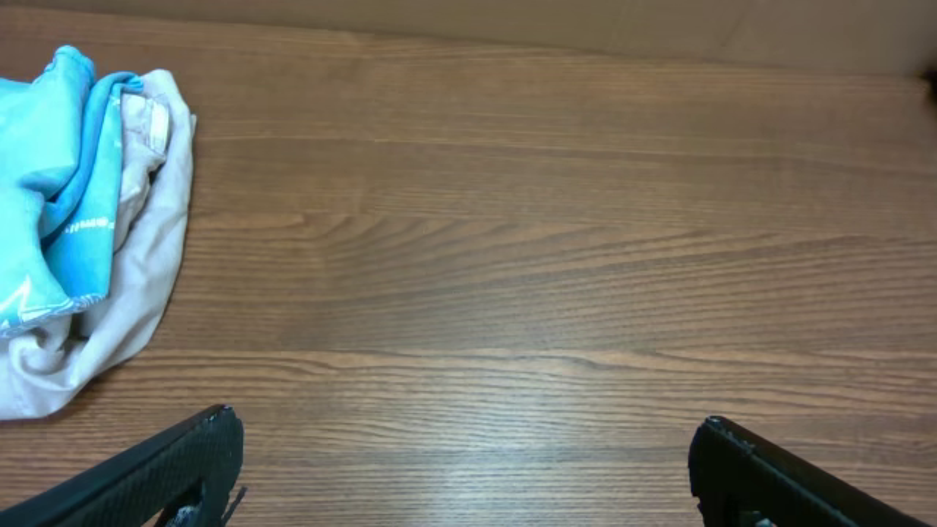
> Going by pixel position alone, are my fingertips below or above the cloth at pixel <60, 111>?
below
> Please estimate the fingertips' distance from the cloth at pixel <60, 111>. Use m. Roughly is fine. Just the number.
0.39
